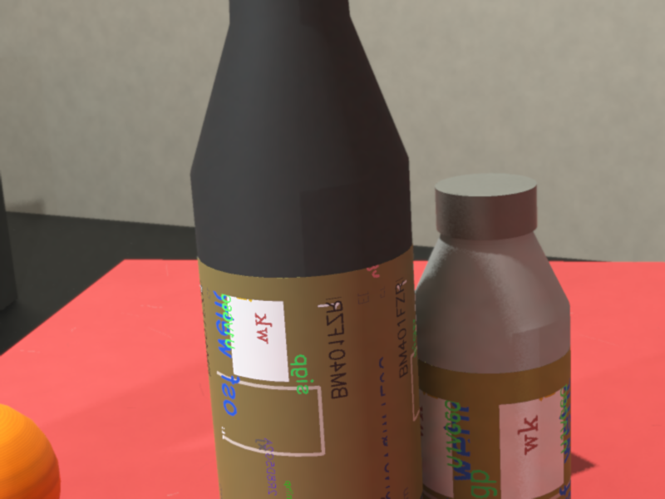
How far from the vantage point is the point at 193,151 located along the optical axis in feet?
13.632

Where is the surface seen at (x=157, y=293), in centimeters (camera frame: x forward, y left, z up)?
(67.3, 10.1, -2.5)

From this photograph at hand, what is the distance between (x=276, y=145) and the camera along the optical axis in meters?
0.293

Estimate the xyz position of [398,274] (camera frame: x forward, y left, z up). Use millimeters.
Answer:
(312, -18, -7)

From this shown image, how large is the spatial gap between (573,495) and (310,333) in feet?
0.527

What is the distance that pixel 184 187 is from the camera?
4215 mm

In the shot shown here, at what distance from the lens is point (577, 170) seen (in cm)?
351.5

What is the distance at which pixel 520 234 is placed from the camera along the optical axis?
0.338m

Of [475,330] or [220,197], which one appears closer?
[220,197]

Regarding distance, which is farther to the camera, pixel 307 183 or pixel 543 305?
pixel 543 305

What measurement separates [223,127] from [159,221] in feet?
13.315

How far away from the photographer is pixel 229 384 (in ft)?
1.038

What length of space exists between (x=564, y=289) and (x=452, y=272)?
0.311m

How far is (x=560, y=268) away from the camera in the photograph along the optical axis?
674mm

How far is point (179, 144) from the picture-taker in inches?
164.37

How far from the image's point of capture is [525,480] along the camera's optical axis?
347 mm

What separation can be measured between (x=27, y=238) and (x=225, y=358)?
13.306ft

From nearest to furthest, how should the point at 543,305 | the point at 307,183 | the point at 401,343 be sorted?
1. the point at 307,183
2. the point at 401,343
3. the point at 543,305

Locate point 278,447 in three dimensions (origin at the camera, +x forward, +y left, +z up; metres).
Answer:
(0.313, 0.015, -0.053)

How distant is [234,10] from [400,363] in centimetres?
10.3

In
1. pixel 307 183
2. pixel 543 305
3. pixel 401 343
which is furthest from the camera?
pixel 543 305

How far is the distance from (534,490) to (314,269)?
0.106 metres
